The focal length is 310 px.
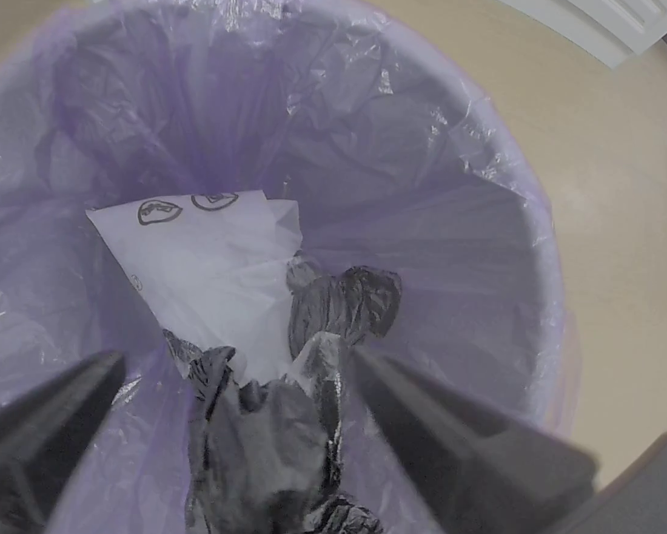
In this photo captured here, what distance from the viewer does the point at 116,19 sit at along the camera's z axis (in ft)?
0.23

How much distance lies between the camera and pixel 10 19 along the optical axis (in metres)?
0.21

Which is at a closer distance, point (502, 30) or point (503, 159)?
point (503, 159)

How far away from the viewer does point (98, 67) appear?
7.7cm

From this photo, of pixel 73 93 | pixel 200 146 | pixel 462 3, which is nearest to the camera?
pixel 73 93

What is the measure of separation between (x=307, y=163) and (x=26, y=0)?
579mm

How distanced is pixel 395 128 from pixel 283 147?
0.05 meters

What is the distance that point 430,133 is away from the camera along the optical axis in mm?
117

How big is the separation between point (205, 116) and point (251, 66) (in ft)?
0.11

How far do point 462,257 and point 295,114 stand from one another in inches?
3.62

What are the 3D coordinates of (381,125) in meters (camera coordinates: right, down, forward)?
(0.022, -0.056, 0.123)

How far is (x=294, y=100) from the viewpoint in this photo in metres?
0.12

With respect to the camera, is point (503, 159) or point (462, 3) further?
point (462, 3)

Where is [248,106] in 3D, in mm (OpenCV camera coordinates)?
(-34, -69, 121)

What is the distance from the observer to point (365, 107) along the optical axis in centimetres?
12.0

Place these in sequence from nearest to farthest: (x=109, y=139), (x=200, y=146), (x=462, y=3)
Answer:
(x=109, y=139) < (x=200, y=146) < (x=462, y=3)

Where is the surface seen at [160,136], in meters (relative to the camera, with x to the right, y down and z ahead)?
(-0.077, -0.058, 0.119)

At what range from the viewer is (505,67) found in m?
0.45

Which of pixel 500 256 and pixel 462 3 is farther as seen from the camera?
pixel 462 3

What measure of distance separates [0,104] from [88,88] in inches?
1.36

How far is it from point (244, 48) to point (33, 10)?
1.698ft

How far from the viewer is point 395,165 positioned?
13.4 cm

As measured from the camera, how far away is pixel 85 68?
0.242ft
